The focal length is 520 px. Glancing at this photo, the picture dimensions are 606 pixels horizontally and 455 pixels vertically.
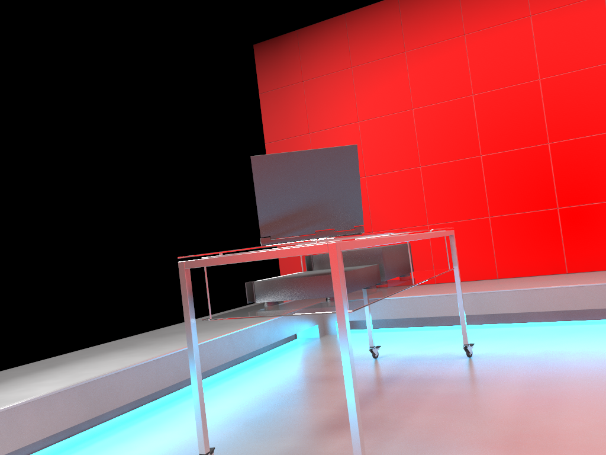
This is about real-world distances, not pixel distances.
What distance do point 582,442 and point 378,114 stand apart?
3.48 metres

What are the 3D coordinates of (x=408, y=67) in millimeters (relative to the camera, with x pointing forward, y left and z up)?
(4502, -906, 1373)

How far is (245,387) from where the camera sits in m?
2.70

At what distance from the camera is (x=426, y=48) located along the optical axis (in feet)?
14.5

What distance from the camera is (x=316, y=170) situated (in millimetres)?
1659

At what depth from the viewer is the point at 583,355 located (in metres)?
2.54

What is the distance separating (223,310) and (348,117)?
80.3 inches

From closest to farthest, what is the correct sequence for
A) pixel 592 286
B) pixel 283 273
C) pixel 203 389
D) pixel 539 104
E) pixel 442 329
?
pixel 203 389
pixel 592 286
pixel 442 329
pixel 539 104
pixel 283 273

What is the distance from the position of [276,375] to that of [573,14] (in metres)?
3.40

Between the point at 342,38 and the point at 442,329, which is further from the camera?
the point at 342,38

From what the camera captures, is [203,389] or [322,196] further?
[203,389]

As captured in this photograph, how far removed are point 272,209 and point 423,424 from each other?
94 centimetres

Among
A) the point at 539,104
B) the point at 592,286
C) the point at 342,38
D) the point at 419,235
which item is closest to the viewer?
the point at 419,235

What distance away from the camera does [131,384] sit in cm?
230

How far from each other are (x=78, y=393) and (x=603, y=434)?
1.85m

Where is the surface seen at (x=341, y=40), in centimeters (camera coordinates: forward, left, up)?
(478, -35, 170)

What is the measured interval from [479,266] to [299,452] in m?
2.93

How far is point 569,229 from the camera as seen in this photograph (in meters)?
3.95

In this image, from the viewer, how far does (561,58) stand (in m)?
3.96

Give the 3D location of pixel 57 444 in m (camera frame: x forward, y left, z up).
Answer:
(2.14, 1.00, -0.88)

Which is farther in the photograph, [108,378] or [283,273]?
[283,273]

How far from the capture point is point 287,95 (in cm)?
505

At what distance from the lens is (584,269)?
3.91m
